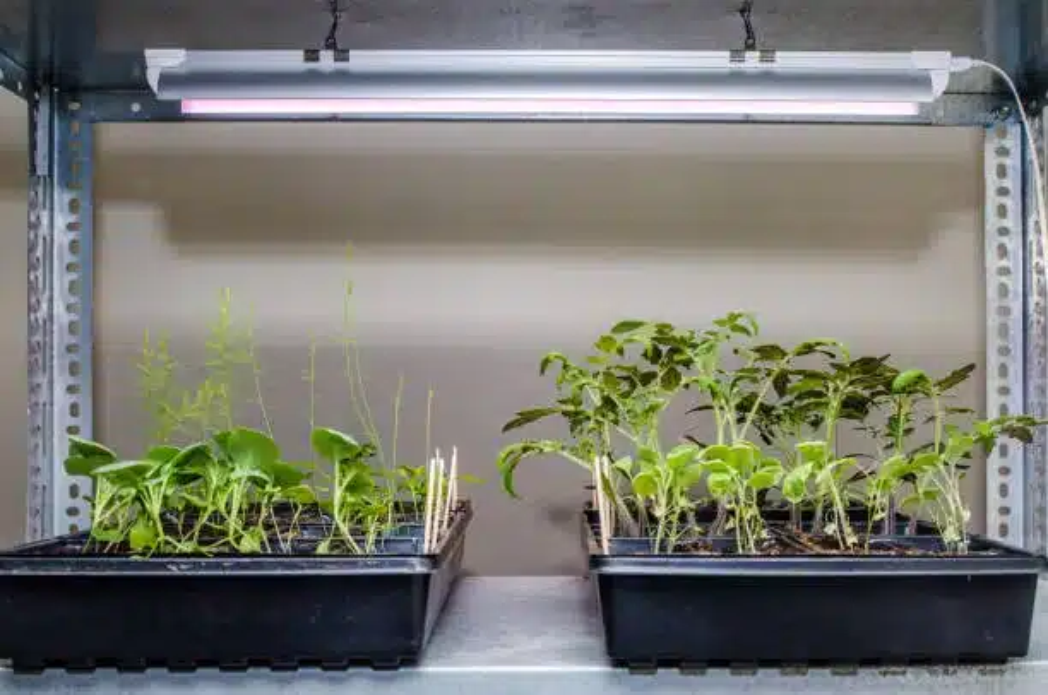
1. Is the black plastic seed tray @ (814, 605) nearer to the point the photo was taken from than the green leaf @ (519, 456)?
yes
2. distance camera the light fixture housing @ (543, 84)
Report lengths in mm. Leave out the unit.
894
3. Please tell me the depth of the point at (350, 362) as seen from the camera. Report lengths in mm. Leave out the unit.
1144
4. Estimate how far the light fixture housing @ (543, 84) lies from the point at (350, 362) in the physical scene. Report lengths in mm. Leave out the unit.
365
